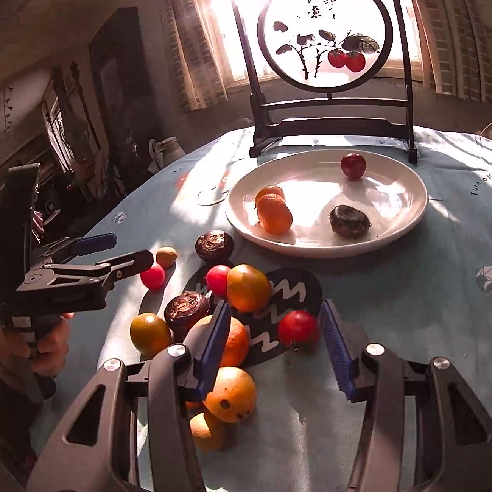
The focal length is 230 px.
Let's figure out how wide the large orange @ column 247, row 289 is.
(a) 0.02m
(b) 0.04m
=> (b)
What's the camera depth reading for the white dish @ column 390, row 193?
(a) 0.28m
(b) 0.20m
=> (a)
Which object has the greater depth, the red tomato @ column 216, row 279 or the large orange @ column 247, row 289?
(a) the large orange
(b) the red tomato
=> (b)
